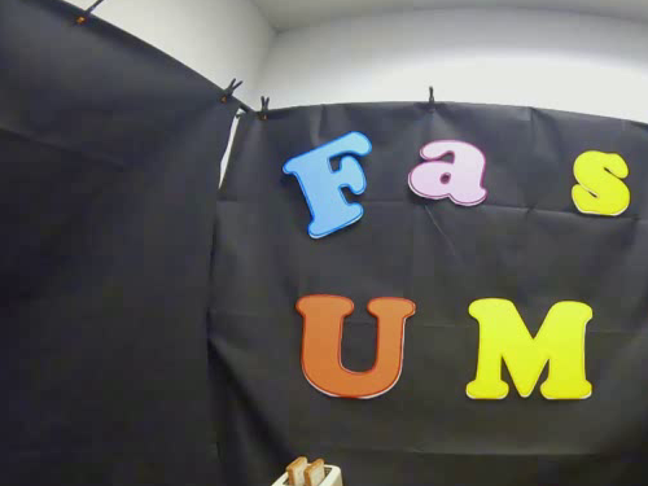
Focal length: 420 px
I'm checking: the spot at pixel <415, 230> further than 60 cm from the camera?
Yes
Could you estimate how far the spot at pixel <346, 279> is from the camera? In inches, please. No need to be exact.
43 in
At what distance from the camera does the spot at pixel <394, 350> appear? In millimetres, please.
993 mm
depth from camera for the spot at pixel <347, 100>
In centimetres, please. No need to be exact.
130 cm
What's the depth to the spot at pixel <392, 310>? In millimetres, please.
1028 mm
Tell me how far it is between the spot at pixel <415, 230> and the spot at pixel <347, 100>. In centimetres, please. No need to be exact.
58 cm
